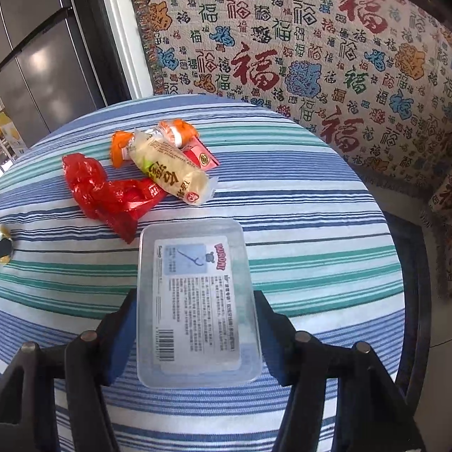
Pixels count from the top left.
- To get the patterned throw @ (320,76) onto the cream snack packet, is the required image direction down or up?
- down
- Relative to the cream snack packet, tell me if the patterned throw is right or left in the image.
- right
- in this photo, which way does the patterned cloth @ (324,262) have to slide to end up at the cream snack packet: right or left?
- left
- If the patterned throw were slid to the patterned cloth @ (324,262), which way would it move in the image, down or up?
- down
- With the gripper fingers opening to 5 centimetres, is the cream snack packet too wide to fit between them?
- nope
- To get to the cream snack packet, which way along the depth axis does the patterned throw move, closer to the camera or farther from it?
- closer
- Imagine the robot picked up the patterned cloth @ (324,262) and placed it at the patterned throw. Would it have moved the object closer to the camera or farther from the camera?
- farther
